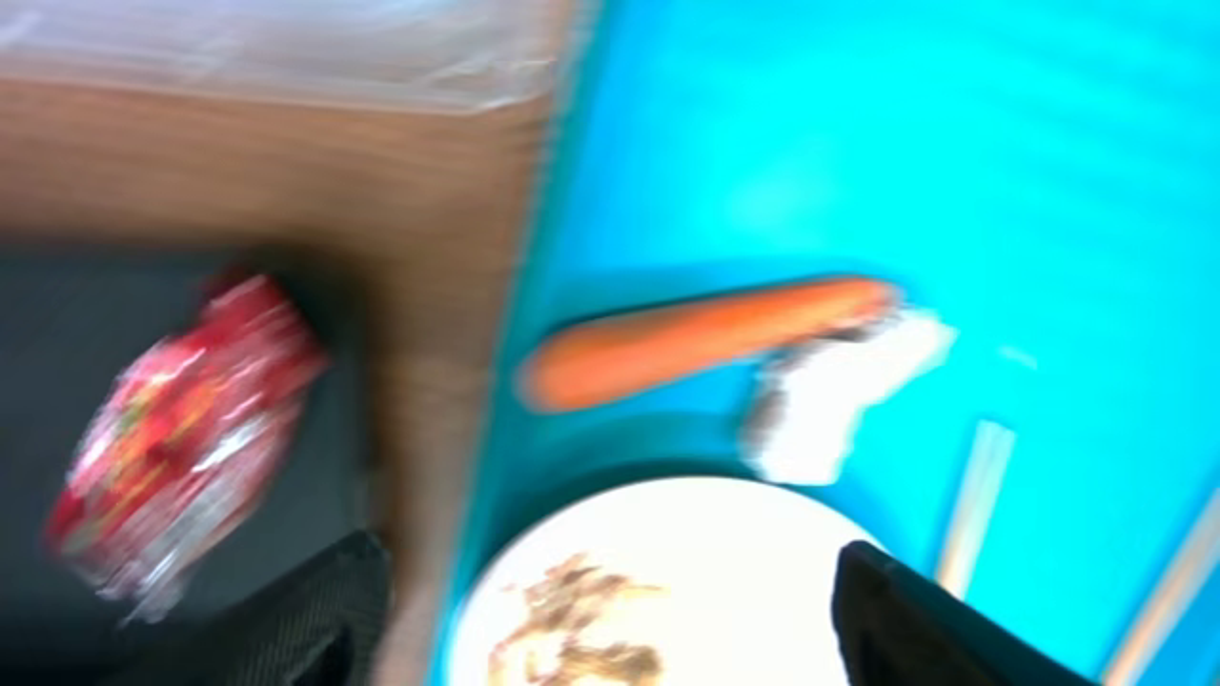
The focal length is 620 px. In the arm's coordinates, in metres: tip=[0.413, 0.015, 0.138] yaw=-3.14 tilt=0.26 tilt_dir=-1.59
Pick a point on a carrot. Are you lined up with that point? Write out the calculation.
Carrot: at (620, 353)
Going straight down, the gripper lands at: (606, 381)
Offset right in the picture ≈ 0.004 m
Offset up in the picture ≈ 0.010 m
Picture right, in the arm's axes = (cos(yaw), sin(yaw)) = (cos(-3.14), sin(-3.14)) = (-1.000, -0.002)
Picture up, in the arm's axes = (-sin(yaw), cos(yaw)) = (0.002, -1.000)
Move = offset right * picture right + offset up * picture up = 0.004 * (-1.000, -0.002) + 0.010 * (0.002, -1.000) = (-0.004, -0.010) m
Target = tip + move = (0.413, 0.015) + (-0.004, -0.010) = (0.409, 0.005) m
Distance to move = sqrt((-0.004)^2 + (-0.010)^2) = 0.011 m
Lined up (within 0.02 m)? 0.011 < 0.02, so yes
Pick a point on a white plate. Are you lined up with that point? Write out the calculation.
White plate: at (727, 540)
Going straight down, the gripper lands at: (606, 381)
Offset right in the picture ≈ 0.047 m
Offset up in the picture ≈ -0.066 m
Picture right, in the arm's axes = (cos(yaw), sin(yaw)) = (cos(-3.14), sin(-3.14)) = (-1.000, -0.002)
Picture up, in the arm's axes = (-sin(yaw), cos(yaw)) = (0.002, -1.000)
Move = offset right * picture right + offset up * picture up = 0.047 * (-1.000, -0.002) + (-0.066) * (0.002, -1.000) = (-0.047, 0.066) m
Target = tip + move = (0.413, 0.015) + (-0.047, 0.066) = (0.366, 0.081) m
Distance to move = sqrt((-0.047)^2 + 0.066^2) = 0.081 m
Lined up (within 0.02 m)? 0.081 >= 0.02, so no
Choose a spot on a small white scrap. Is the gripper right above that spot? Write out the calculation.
Small white scrap: at (832, 378)
Going straight down, the gripper lands at: (606, 381)
Offset right in the picture ≈ 0.079 m
Offset up in the picture ≈ 0.000 m
Picture right, in the arm's axes = (cos(yaw), sin(yaw)) = (cos(-3.14), sin(-3.14)) = (-1.000, -0.002)
Picture up, in the arm's axes = (-sin(yaw), cos(yaw)) = (0.002, -1.000)
Move = offset right * picture right + offset up * picture up = 0.079 * (-1.000, -0.002) + 0.000 * (0.002, -1.000) = (-0.079, 0.000) m
Target = tip + move = (0.413, 0.015) + (-0.079, 0.000) = (0.334, 0.015) m
Distance to move = sqrt((-0.079)^2 + 0.000^2) = 0.079 m
Lined up (within 0.02 m)? 0.079 >= 0.02, so no
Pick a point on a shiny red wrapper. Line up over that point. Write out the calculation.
Shiny red wrapper: at (180, 454)
Going straight down, the gripper lands at: (606, 381)
Offset right in the picture ≈ -0.149 m
Offset up in the picture ≈ -0.029 m
Picture right, in the arm's axes = (cos(yaw), sin(yaw)) = (cos(-3.14), sin(-3.14)) = (-1.000, -0.002)
Picture up, in the arm's axes = (-sin(yaw), cos(yaw)) = (0.002, -1.000)
Move = offset right * picture right + offset up * picture up = -0.149 * (-1.000, -0.002) + (-0.029) * (0.002, -1.000) = (0.149, 0.029) m
Target = tip + move = (0.413, 0.015) + (0.149, 0.029) = (0.562, 0.044) m
Distance to move = sqrt(0.149^2 + 0.029^2) = 0.152 m
Already lined up (within 0.02 m)? 0.152 >= 0.02, so no
